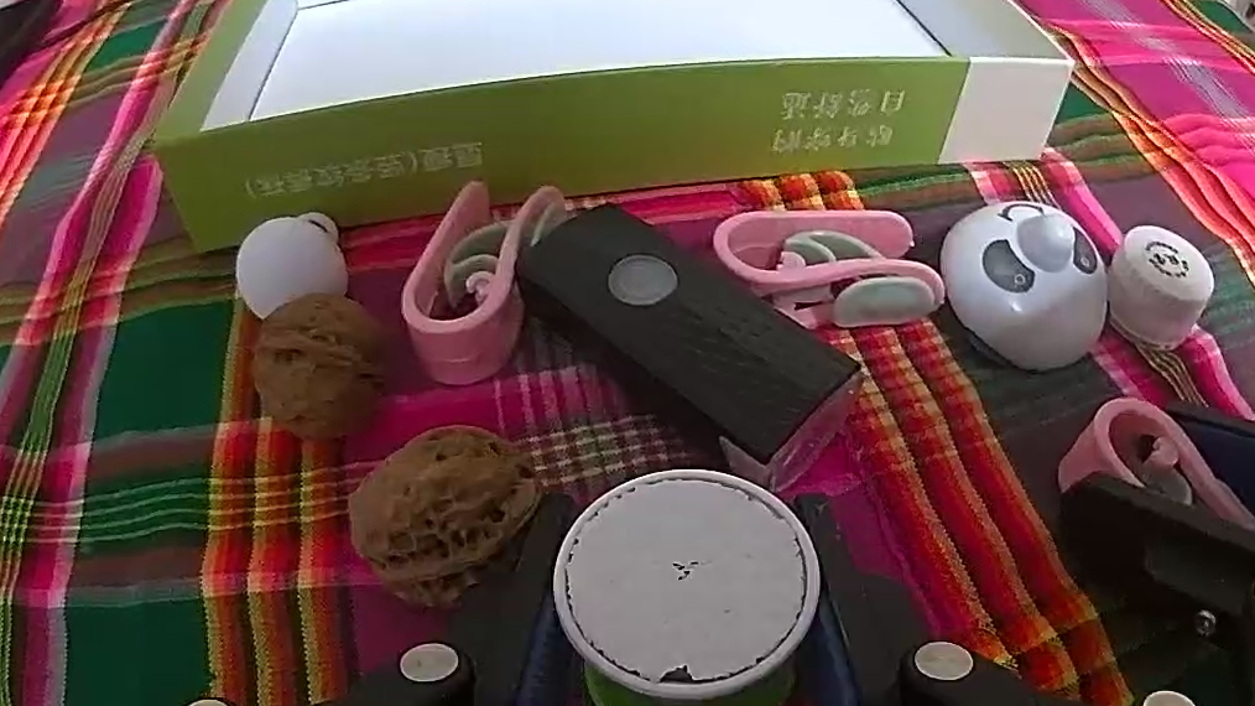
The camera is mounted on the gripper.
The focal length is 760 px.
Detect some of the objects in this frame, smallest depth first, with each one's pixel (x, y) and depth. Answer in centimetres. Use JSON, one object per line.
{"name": "brown walnut", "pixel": [428, 519], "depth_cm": 10.5}
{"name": "brown walnut", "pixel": [318, 375], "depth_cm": 12.6}
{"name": "black rectangular device", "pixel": [673, 326], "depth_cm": 13.4}
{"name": "pink clip", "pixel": [464, 337], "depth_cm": 13.9}
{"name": "white ball", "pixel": [282, 260], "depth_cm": 14.4}
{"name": "white panda figurine", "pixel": [1025, 279], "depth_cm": 15.1}
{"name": "white bottle cap", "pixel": [1161, 285], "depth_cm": 15.2}
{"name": "pink clip", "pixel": [751, 245], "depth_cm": 16.0}

